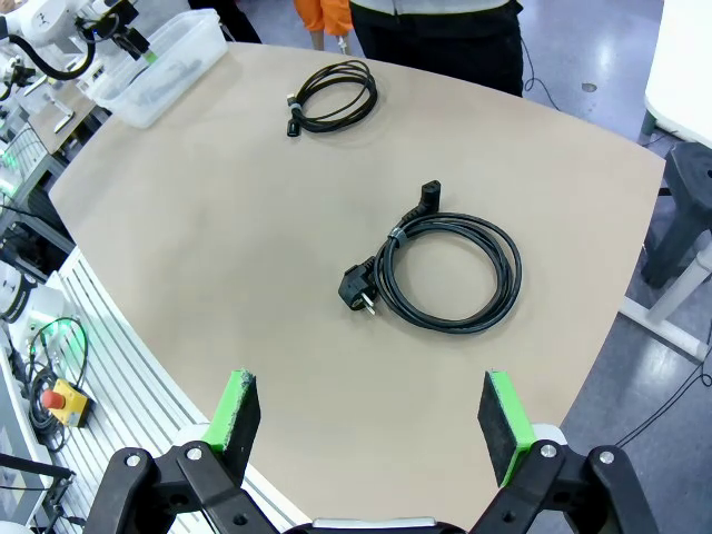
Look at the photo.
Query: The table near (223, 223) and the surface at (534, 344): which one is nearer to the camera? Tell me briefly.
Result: It's the surface at (534, 344).
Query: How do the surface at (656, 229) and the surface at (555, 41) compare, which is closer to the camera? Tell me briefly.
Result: The surface at (656, 229), I think.
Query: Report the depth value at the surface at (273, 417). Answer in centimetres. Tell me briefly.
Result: Its depth is about 41.7 centimeters.
